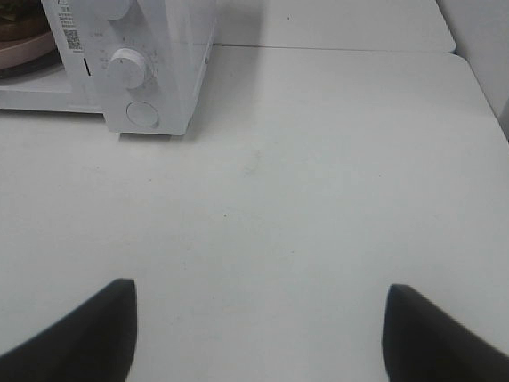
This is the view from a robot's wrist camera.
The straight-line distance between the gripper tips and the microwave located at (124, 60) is 388 mm.
